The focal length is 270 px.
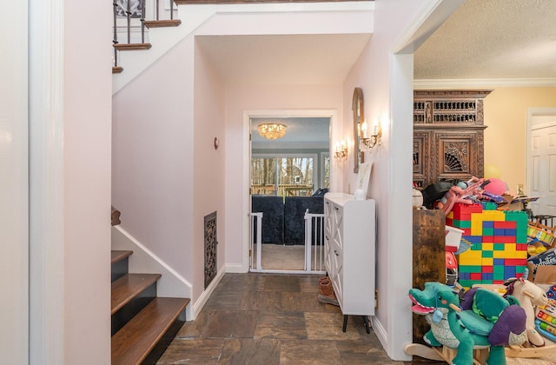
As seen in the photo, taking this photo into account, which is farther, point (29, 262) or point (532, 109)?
point (532, 109)

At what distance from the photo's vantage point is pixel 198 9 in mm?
2439

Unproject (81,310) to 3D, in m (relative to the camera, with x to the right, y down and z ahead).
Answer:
(-0.83, 0.54, 1.14)

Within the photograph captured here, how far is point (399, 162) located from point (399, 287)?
865 mm

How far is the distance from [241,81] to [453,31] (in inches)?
92.3

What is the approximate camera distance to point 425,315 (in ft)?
5.73

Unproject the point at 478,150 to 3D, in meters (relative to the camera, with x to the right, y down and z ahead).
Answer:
(2.37, -0.38, 3.19)

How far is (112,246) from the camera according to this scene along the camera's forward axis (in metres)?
2.40

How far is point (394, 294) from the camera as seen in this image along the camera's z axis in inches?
74.2

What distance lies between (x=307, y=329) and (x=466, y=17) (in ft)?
9.60

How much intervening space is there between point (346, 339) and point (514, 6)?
2.92 meters

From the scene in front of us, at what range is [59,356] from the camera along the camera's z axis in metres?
1.01

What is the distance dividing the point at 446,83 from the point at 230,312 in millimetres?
3918

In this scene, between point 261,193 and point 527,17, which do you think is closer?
point 527,17

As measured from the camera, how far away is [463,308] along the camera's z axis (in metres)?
1.80

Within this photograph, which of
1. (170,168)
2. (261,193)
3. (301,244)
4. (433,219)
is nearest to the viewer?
(433,219)

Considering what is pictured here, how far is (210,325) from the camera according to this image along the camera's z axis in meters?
2.33

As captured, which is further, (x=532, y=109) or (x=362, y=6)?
(x=532, y=109)

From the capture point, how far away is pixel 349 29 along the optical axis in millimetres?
2408

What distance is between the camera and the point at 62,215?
39.7 inches

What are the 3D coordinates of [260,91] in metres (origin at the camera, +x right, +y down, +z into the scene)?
(-0.24, -1.24, 3.70)

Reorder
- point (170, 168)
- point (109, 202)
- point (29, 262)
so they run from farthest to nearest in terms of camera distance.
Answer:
point (170, 168), point (109, 202), point (29, 262)

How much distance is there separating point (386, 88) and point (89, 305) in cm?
221
